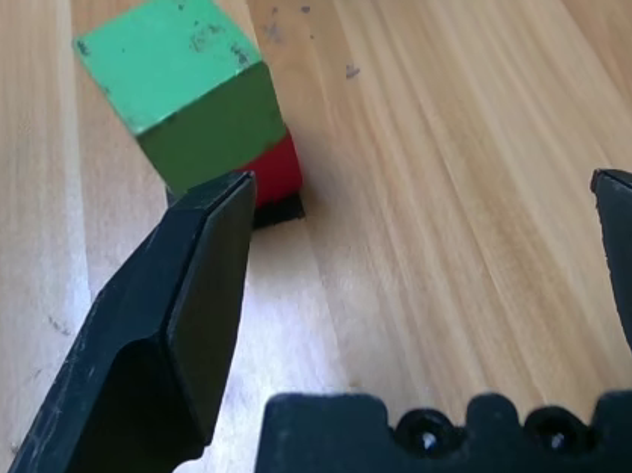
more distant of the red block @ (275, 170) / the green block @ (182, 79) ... The red block.
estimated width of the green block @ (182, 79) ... 4 cm.
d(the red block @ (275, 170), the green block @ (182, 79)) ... 6 cm.
